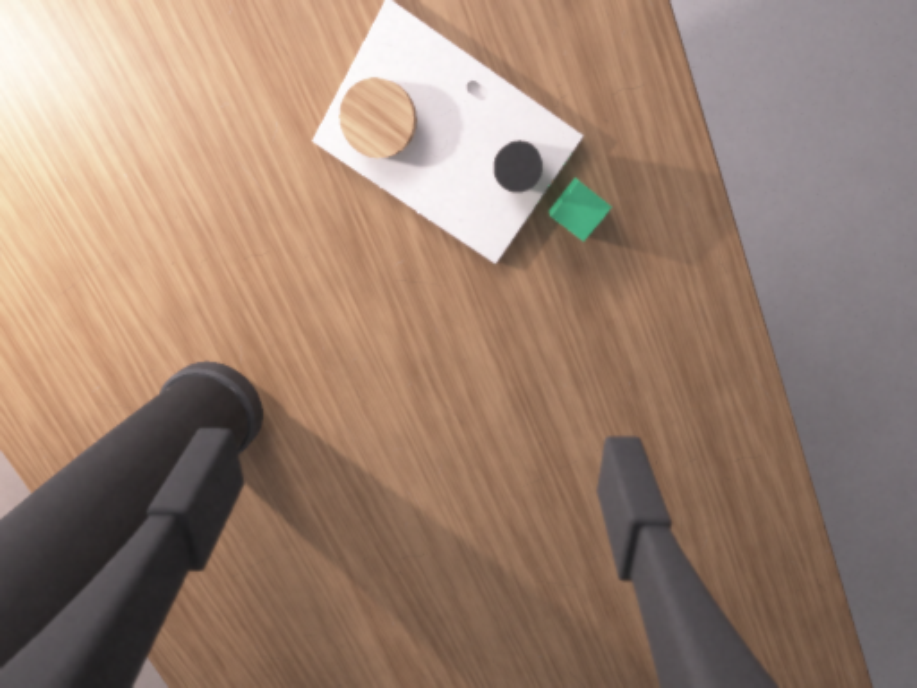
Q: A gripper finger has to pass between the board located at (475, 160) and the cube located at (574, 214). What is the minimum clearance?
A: Roughly 0.011 m.
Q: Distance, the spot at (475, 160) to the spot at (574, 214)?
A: Roughly 0.083 m.
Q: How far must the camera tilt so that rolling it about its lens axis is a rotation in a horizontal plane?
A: Roughly 20°.
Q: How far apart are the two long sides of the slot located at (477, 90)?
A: Roughly 0.009 m.
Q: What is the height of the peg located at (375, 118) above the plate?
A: Roughly 0.015 m.
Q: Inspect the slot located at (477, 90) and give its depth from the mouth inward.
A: Roughly 0.004 m.
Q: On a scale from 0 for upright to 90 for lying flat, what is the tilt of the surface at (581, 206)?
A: Roughly 90°.
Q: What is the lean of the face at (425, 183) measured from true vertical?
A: Roughly 90°.
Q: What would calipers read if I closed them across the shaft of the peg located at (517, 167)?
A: Roughly 0.033 m.
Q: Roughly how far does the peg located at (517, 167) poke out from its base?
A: Roughly 0.041 m.
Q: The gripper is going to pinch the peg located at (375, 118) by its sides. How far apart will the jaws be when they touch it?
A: Roughly 0.054 m.
